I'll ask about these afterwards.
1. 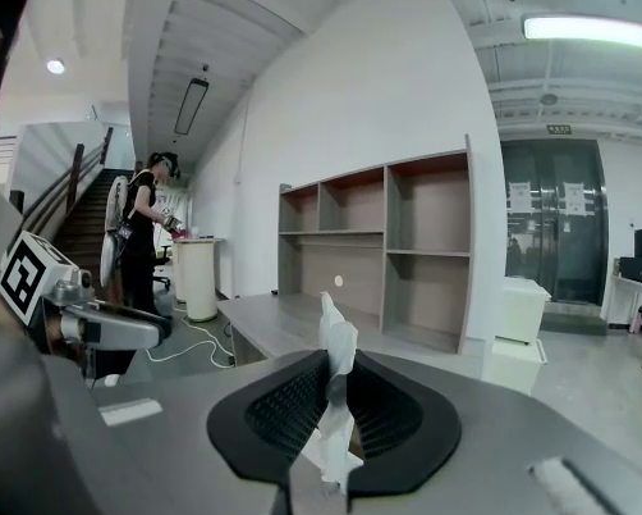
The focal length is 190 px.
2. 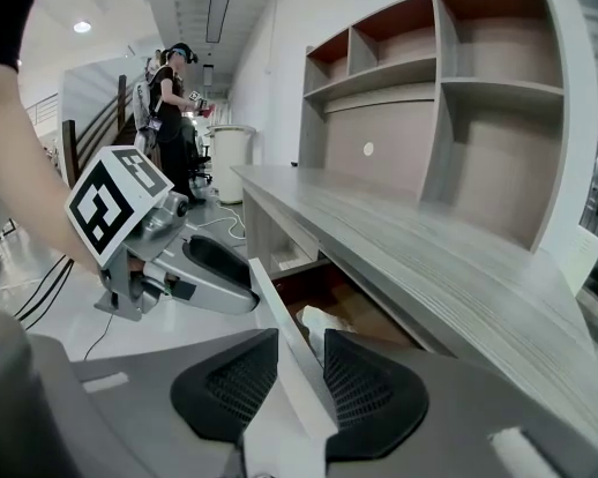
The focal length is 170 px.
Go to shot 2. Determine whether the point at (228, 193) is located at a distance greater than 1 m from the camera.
Yes.
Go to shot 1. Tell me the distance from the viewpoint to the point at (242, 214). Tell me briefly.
Maybe 1.7 m.
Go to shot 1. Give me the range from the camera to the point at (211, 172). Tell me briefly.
2.7 m from the camera.
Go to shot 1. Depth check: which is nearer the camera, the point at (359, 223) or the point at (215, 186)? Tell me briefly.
The point at (359, 223) is closer.
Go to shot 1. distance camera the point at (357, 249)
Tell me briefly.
0.8 m, roughly.
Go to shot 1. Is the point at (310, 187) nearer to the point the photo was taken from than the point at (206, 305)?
Yes.
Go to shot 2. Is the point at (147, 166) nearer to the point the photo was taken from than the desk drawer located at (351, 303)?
Yes.
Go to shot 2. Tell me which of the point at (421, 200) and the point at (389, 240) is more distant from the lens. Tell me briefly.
The point at (421, 200) is deeper.
